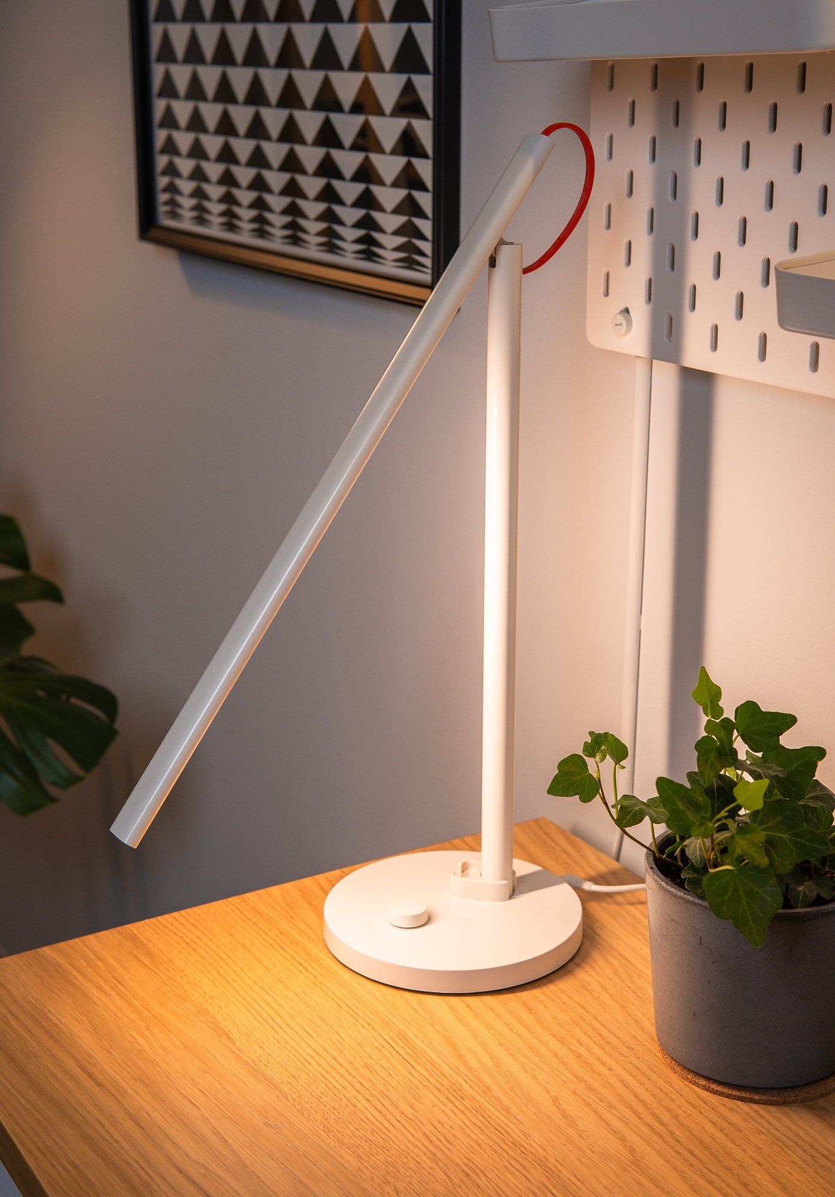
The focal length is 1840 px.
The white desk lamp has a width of eighteen centimetres.
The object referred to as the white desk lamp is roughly fifty-two centimetres long.
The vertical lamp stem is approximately two centimetres in width.
